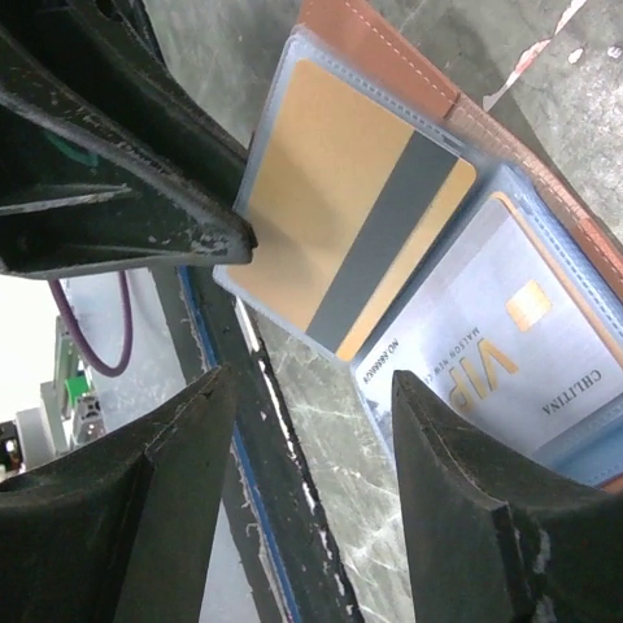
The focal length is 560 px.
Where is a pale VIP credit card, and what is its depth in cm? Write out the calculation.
Pixel: (499, 336)
Endpoints: (425, 279), (544, 443)
Size in the image = √((544 - 425)² + (443 - 279)²) = 203 px
True size ≈ 5.3 cm
Distance = focal length · true size / size in the image = 560 · 5.3 / 203 = 14.6 cm
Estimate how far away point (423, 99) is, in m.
0.15
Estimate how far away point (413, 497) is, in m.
0.10
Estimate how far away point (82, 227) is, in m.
0.17
